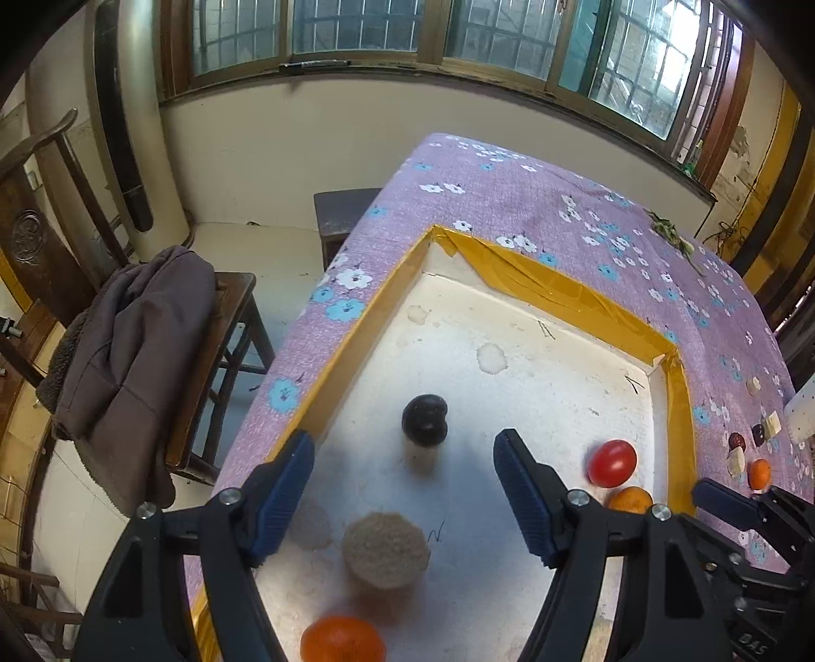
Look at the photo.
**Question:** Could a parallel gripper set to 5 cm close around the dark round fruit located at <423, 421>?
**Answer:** Yes.

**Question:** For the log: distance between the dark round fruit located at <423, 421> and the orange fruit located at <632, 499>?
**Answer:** 13.2 cm.

